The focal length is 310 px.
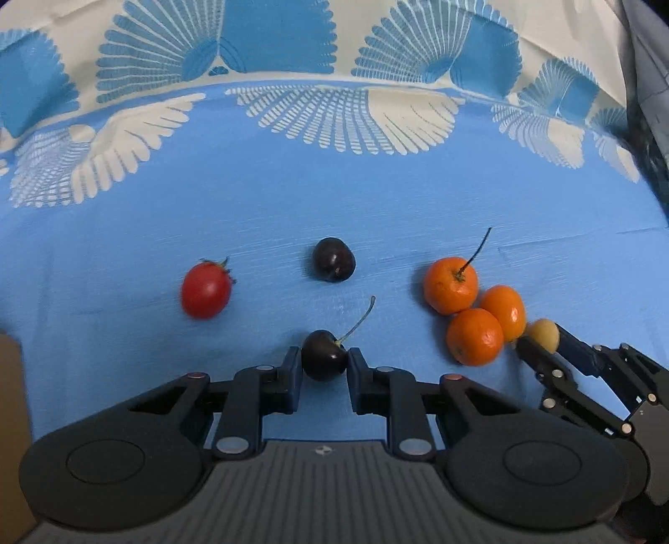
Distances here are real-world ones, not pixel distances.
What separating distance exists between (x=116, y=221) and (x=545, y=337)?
322 mm

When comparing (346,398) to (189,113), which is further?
(189,113)

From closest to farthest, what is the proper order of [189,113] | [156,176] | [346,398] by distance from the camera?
[346,398] → [156,176] → [189,113]

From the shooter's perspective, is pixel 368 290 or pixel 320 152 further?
pixel 320 152

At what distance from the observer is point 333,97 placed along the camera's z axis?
0.285 m

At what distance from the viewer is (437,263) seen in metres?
0.193

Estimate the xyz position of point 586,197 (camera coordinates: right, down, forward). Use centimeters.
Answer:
(34.3, -10.8, 29.2)

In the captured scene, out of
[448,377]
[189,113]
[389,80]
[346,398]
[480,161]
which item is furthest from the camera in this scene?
[389,80]

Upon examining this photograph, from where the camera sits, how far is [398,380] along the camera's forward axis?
95 millimetres

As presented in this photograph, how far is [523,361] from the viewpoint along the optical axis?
18.6 centimetres

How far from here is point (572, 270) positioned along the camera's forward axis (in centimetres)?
23.1

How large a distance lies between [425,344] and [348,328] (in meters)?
0.051

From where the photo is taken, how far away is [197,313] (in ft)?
0.541

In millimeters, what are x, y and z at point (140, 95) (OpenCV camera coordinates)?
(-199, -197, 246)

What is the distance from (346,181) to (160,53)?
24.0 centimetres

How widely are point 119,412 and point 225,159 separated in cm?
21.6

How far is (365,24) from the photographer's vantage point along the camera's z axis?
0.850 feet

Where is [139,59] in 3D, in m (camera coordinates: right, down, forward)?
(-0.191, -0.225, 0.214)

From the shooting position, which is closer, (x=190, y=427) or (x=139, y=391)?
(x=190, y=427)

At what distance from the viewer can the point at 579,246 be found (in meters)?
0.247

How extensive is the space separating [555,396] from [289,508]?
16.7cm

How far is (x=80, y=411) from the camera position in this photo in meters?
0.133

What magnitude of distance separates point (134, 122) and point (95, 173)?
0.219 ft
